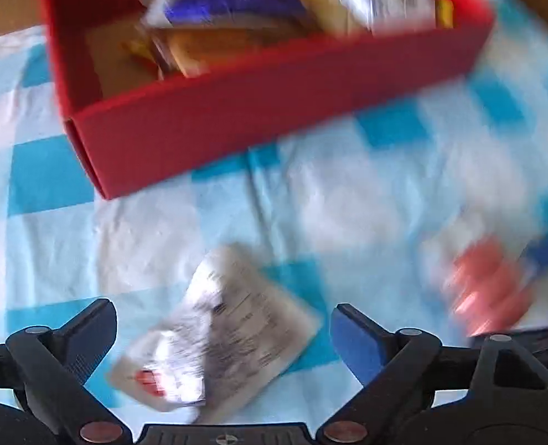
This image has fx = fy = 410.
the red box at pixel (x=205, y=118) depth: 196 mm
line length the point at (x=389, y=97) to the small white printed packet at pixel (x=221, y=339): 187 mm
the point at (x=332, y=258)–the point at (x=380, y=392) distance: 140 mm
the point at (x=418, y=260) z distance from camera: 219 mm
